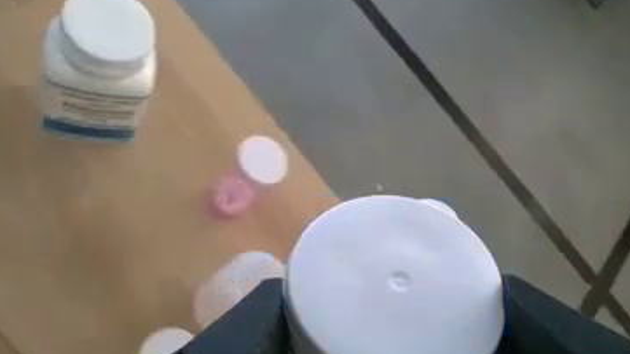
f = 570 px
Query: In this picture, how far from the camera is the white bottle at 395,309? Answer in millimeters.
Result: About 91 mm from the camera.
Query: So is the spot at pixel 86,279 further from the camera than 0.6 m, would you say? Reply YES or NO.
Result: NO
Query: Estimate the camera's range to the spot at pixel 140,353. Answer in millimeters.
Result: Approximately 281 mm.
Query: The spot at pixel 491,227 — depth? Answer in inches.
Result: It's roughly 70.6 in from the lens.
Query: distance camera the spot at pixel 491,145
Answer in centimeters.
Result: The camera is 194.8 cm from the spot at pixel 491,145.
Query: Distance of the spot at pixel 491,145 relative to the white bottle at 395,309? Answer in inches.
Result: Around 77.1 in.
